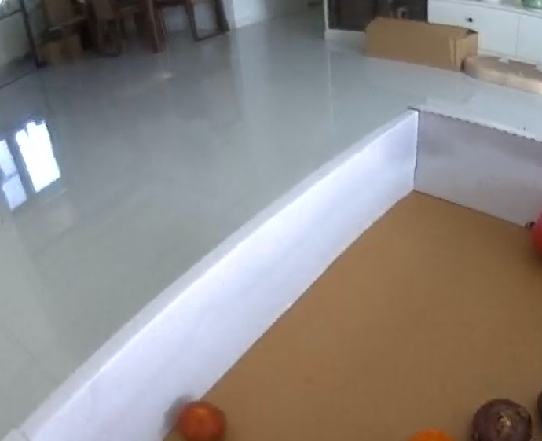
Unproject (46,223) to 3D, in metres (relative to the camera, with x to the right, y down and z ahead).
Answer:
(-0.856, -0.024, 1.724)

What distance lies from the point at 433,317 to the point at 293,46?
324.1 cm

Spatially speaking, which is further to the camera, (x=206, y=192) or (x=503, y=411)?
(x=206, y=192)

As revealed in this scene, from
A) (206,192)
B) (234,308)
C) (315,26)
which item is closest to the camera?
(234,308)

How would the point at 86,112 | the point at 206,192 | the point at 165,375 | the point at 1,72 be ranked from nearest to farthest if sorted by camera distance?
the point at 165,375 → the point at 206,192 → the point at 86,112 → the point at 1,72

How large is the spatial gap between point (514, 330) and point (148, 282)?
3.780ft

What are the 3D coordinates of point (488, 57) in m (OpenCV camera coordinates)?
(1.251, -1.039, 2.611)

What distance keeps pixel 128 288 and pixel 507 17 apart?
8.376 ft

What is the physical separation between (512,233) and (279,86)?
2.289 meters

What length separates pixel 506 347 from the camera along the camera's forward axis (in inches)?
12.85

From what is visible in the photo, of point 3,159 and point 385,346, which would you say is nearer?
point 385,346

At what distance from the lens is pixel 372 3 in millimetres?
3082

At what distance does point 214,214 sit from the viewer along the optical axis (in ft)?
5.240

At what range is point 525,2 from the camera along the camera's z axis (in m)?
2.439

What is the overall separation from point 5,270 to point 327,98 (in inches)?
64.78

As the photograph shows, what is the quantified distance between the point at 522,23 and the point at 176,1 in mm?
2730

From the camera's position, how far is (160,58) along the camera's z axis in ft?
11.890

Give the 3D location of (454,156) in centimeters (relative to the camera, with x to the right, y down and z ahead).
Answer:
(18.5, -7.2, 47.5)

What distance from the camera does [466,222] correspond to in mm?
464

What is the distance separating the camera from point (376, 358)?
1.101ft

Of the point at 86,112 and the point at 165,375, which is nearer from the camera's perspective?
the point at 165,375

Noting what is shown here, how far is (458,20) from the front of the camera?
2.707 meters

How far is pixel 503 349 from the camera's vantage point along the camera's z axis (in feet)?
1.066
